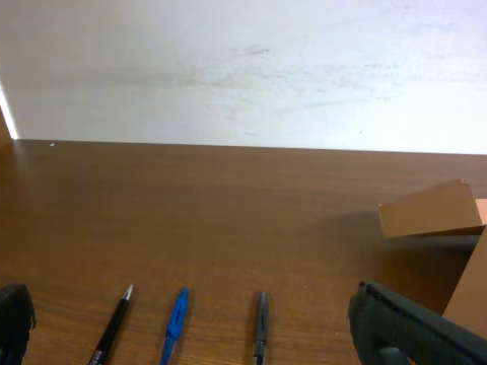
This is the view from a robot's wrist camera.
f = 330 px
Figure out the distance from the fingertips to the box seen at (440,211).
Answer:
0.277 metres
